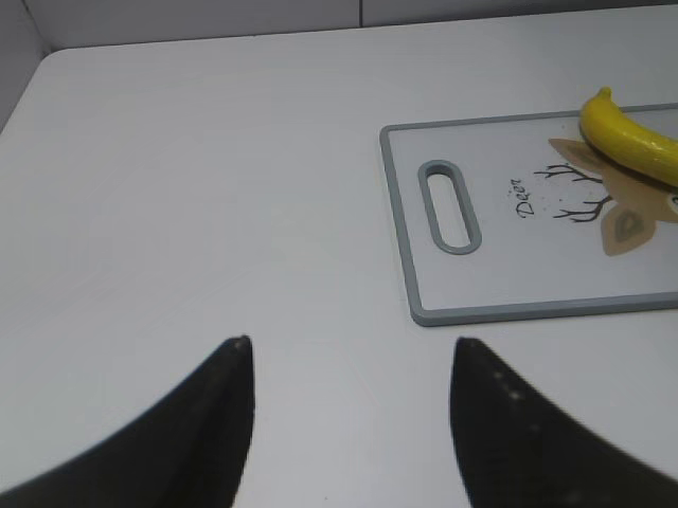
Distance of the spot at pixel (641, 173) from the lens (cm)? around 45.7 cm
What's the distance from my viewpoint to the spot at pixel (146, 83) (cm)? around 59.3 cm
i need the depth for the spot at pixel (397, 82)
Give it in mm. around 576 mm
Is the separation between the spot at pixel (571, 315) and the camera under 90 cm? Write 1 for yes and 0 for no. 1
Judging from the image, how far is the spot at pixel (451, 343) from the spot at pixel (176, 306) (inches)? around 8.2 in
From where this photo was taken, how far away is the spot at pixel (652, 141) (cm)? around 44.5 cm
